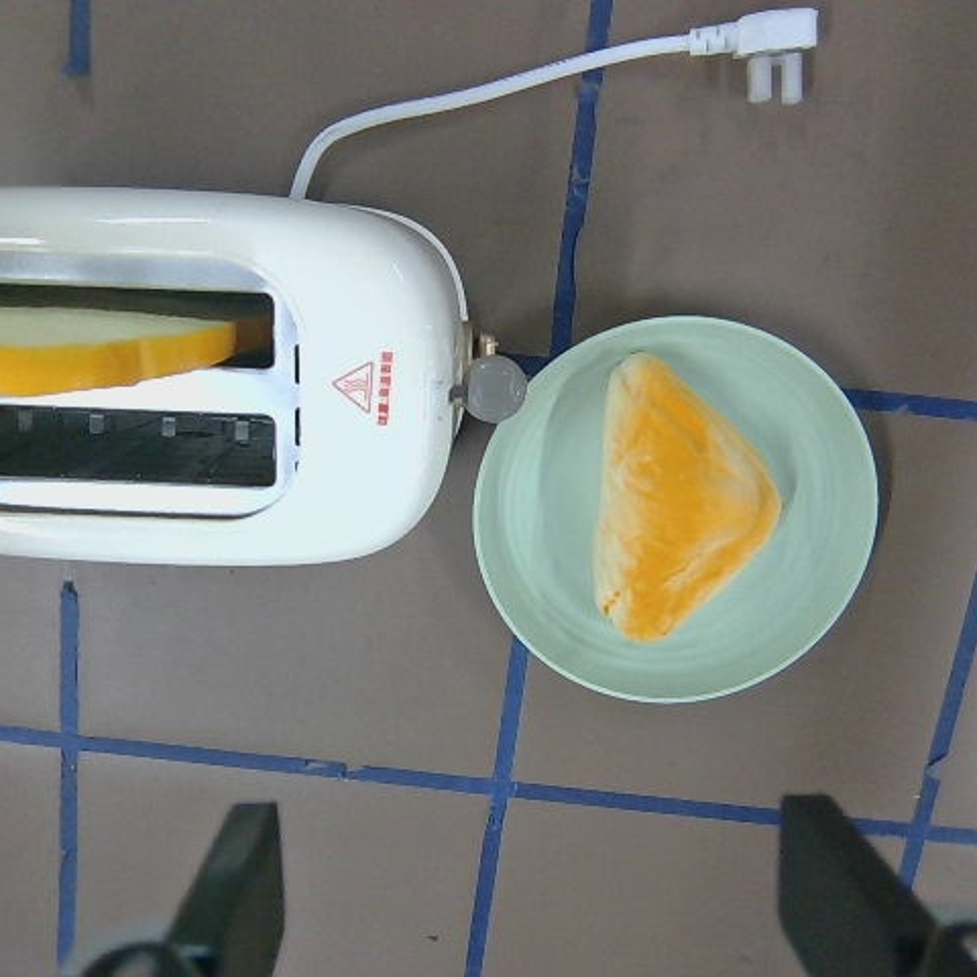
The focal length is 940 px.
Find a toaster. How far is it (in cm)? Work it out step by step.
Position in the image: (300, 448)
Edge pixels: (133, 559), (147, 189)
Apparent size = sqrt((147 - 133)^2 + (559 - 189)^2) = 370 px
True size ≈ 12.8 cm
Depth = focal length * true size / apparent size = 940 * 12.8 / 370 = 32.5 cm
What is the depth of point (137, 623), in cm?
51.3
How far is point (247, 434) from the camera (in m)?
0.385
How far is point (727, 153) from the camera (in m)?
0.449
